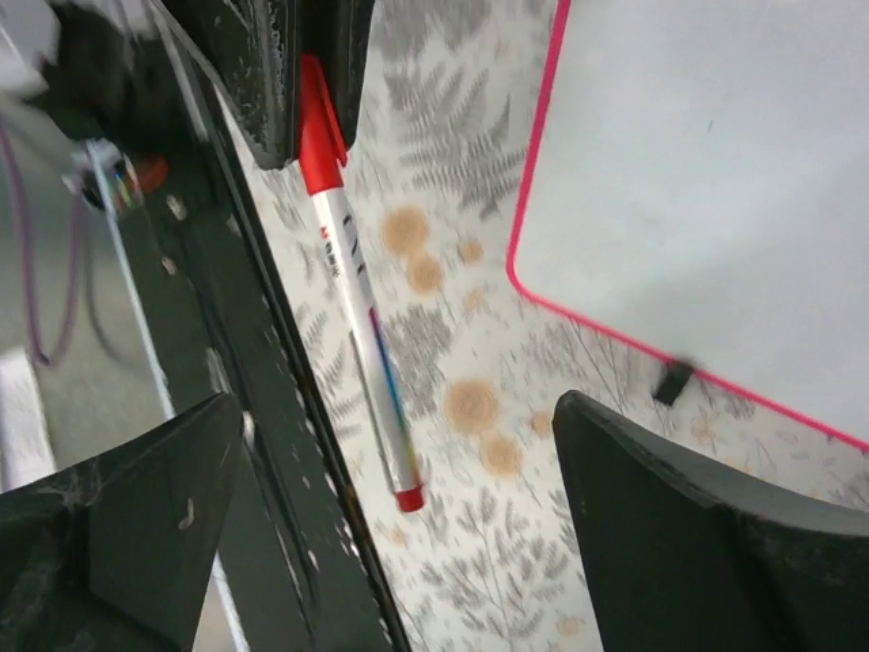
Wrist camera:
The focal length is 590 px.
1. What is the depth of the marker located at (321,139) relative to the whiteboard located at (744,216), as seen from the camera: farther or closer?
Closer
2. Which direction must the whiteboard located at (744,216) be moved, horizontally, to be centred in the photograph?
Left
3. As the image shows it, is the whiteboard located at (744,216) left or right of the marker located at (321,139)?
Right
